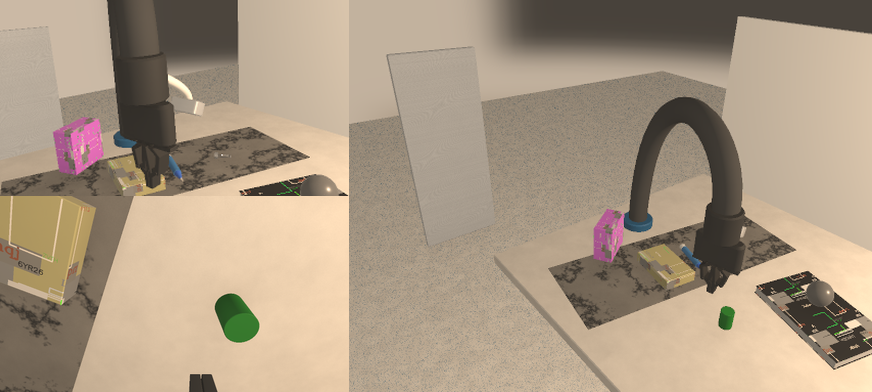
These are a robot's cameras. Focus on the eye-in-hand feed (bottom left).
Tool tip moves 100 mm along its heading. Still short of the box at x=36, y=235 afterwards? no
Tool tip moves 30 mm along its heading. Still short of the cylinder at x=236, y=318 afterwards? yes
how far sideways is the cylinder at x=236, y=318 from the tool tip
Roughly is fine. 3 cm right
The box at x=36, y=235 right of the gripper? no
